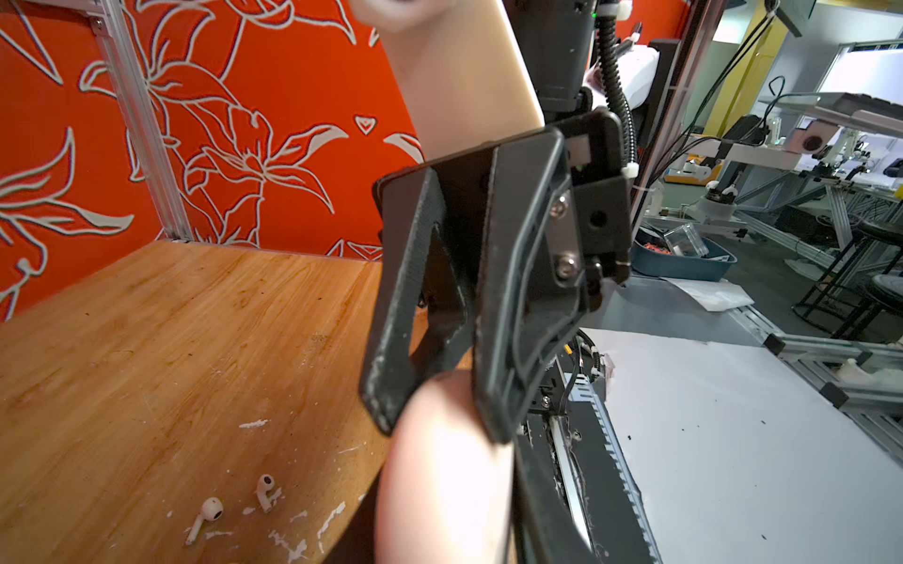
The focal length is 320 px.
can u tell if the earbud at (265, 484) is left or right of gripper
(A) right
(B) left
(B)
how far is the earbud at (265, 484) off the gripper line vertically in the hand cam
(A) 220 millimeters down
(B) 220 millimeters up
(A)
How much reach is still needed along the approach axis to get level with the earbud at (265, 484)?
(A) 221 millimeters
(B) 123 millimeters
(B)
